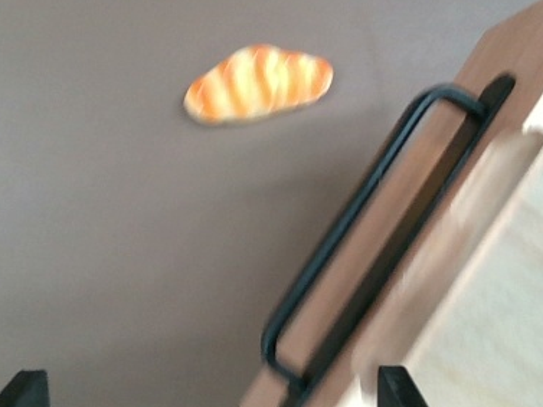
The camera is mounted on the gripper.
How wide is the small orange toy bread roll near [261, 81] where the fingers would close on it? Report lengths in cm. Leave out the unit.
6.5
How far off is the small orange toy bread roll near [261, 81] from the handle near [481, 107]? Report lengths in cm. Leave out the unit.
28.5
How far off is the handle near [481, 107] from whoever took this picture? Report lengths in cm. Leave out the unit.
23.4
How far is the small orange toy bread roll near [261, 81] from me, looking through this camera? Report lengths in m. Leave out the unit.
0.500
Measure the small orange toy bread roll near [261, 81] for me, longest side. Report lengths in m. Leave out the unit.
0.132
